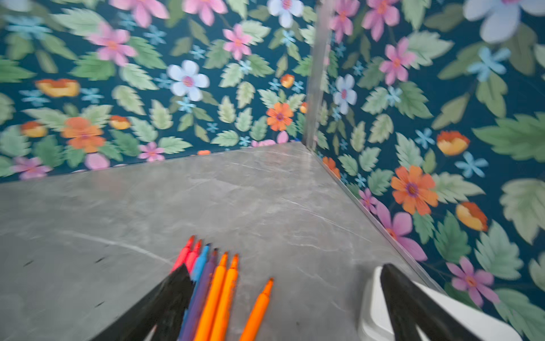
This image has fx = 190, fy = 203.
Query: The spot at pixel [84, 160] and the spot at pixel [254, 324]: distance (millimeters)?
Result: 573 millimeters
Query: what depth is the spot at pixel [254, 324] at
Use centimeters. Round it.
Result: 22 centimeters
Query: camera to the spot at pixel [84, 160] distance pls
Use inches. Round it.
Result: 19 inches
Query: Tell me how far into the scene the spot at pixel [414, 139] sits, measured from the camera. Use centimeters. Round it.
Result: 34 centimeters
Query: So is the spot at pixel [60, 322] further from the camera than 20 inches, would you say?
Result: No
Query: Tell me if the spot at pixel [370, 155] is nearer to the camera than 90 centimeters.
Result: Yes
